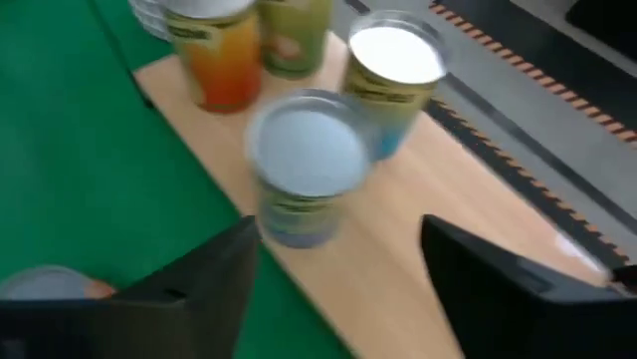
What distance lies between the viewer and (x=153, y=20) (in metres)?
0.339

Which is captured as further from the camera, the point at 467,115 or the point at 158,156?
the point at 467,115

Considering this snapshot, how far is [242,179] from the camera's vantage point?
0.258m

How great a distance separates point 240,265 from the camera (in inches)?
3.33

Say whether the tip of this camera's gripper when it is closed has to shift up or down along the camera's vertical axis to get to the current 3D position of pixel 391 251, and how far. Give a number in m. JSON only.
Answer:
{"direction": "down", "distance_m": 0.036}

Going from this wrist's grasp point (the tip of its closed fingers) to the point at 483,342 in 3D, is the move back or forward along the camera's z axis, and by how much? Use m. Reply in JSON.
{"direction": "back", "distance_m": 0.033}

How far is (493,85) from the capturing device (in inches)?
61.98

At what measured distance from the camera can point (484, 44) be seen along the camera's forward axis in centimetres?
170.2

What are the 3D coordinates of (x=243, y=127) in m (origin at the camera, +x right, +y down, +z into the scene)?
(-0.063, -0.045, 0.280)

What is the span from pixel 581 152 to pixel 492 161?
48.9cm

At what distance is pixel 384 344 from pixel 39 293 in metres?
0.222

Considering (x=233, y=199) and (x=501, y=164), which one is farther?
(x=501, y=164)

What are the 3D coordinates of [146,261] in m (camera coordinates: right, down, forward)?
(-0.137, 0.066, 0.261)

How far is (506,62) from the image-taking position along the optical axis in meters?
1.664

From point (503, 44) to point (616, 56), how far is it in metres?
0.695

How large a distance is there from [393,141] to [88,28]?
36.3 centimetres

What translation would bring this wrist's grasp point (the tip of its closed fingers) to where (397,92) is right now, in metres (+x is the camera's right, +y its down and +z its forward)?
(0.040, -0.073, 0.093)

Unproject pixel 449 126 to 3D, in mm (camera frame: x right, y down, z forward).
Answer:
(576, -235, 1417)

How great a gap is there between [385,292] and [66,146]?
1.010 feet

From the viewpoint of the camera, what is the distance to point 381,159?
0.907 feet

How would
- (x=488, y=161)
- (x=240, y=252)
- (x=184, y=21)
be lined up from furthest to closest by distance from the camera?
(x=488, y=161) > (x=184, y=21) > (x=240, y=252)

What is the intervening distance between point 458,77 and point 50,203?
1.663 m

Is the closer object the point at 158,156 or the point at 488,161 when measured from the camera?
the point at 158,156

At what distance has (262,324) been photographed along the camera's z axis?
0.253 m

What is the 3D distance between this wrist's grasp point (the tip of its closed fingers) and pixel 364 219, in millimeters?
149

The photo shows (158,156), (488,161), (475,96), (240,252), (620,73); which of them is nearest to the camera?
(240,252)

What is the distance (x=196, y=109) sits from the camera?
0.283 metres
